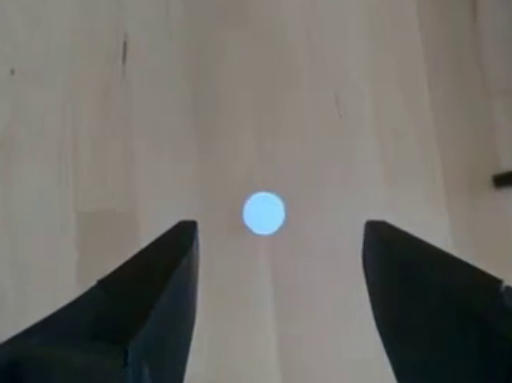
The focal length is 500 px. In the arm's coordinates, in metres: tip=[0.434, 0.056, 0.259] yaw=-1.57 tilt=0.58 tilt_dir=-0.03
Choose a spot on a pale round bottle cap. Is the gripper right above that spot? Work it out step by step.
Pale round bottle cap: at (263, 212)
Going straight down, the gripper lands at: (234, 265)
Gap right in the picture ≈ 0.023 m
Gap up in the picture ≈ 0.040 m
Picture right, in the arm's axes = (cos(yaw), sin(yaw)) = (cos(-1.57), sin(-1.57)) = (0.001, -1.000)
Picture up, in the arm's axes = (-sin(yaw), cos(yaw)) = (1.000, 0.001)
Move = gap right * picture right + gap up * picture up = 0.023 * (0.001, -1.000) + 0.040 * (1.000, 0.001) = (0.040, -0.023) m
Target = tip + move = (0.434, 0.056) + (0.040, -0.023) = (0.474, 0.033) m
Distance to move = sqrt(0.040^2 + (-0.023)^2) = 0.046 m
Lined up (within 0.02 m)? 0.046 >= 0.02, so no
